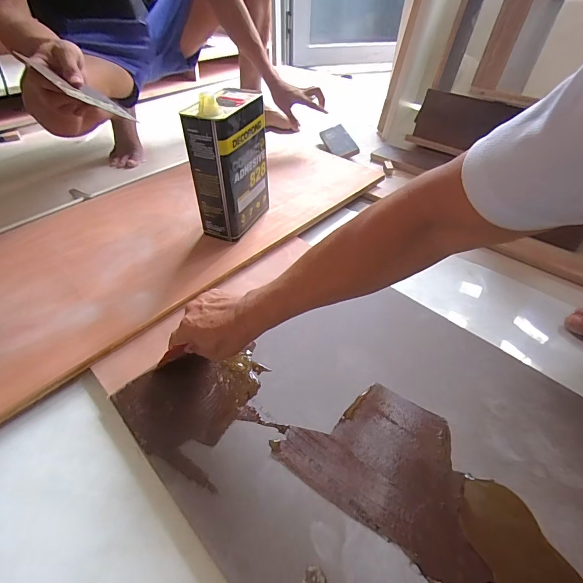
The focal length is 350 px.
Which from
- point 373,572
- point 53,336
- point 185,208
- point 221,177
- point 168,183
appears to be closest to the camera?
point 373,572

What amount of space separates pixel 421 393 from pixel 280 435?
0.216 m

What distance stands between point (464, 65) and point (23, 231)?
1.274m

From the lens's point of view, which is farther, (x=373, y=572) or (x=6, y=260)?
(x=6, y=260)

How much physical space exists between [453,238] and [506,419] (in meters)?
0.310

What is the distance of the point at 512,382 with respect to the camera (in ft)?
1.691

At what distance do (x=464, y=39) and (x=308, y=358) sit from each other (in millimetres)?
1017

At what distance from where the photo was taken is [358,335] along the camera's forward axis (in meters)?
0.596

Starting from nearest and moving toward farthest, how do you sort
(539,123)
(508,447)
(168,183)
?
1. (539,123)
2. (508,447)
3. (168,183)

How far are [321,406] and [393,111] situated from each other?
106.1 cm

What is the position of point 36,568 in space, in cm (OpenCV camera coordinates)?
(-27.7, 30.0, 38.2)

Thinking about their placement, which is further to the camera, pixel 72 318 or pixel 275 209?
pixel 275 209

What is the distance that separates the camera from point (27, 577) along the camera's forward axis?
374 millimetres

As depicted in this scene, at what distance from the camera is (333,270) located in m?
0.384

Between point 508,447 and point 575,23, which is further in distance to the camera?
point 575,23

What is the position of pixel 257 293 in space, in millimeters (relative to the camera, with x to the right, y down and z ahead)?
(-42, 2, 435)

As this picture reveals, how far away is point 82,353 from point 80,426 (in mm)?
117

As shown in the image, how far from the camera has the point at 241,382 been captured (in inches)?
20.92

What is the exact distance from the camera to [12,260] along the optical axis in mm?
694

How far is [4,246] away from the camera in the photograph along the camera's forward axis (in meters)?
0.723

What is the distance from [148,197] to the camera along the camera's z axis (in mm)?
887

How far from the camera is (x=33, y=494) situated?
43.2 cm

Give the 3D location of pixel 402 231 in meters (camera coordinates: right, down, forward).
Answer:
(0.105, -0.057, 0.333)
